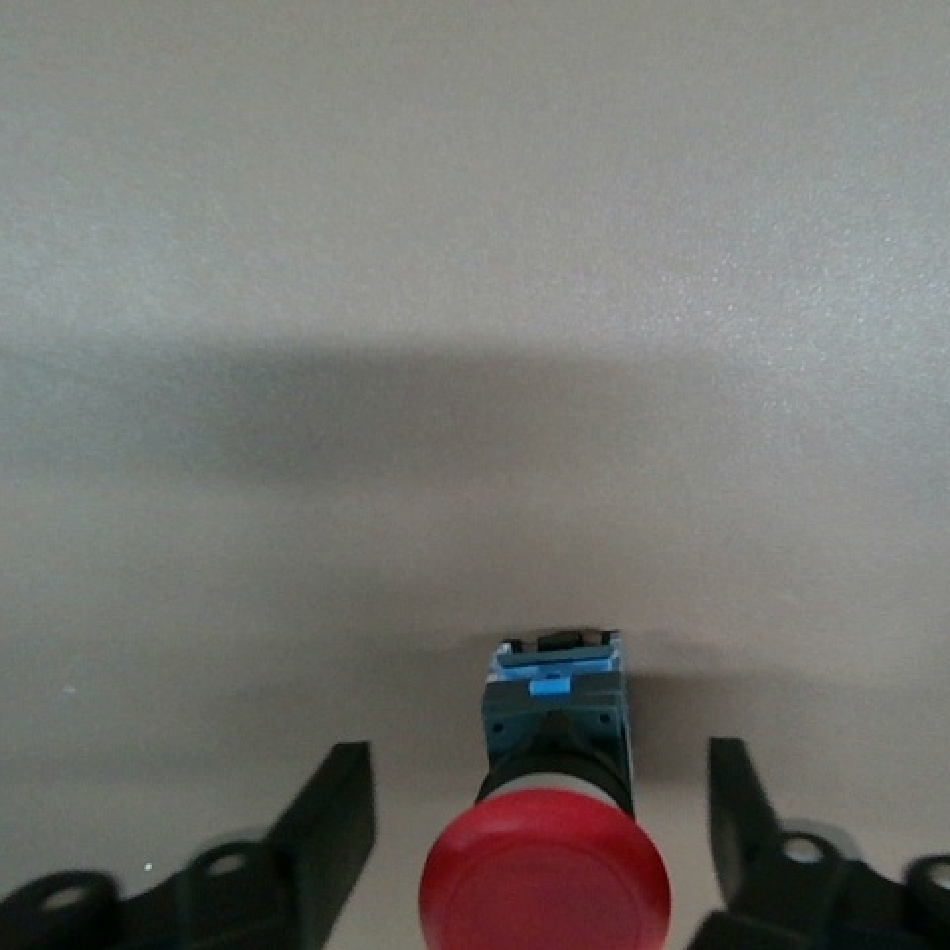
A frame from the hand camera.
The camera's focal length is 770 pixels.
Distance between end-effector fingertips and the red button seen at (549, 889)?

50 mm.

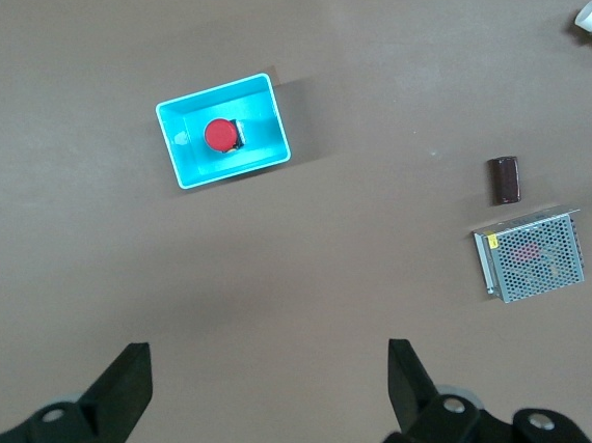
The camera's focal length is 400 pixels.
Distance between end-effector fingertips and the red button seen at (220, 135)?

352 mm.

